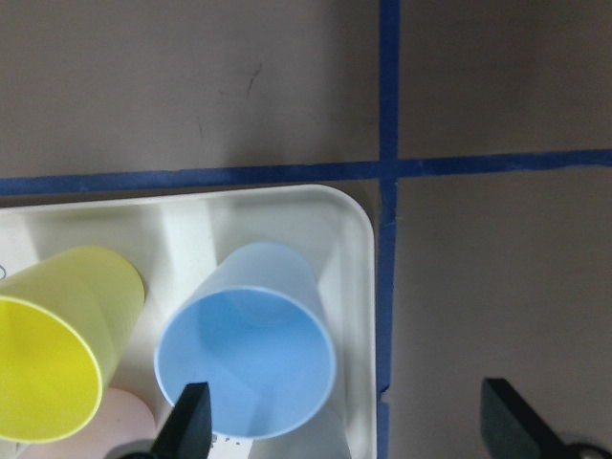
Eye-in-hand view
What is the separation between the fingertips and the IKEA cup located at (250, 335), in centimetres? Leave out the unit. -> 11.2
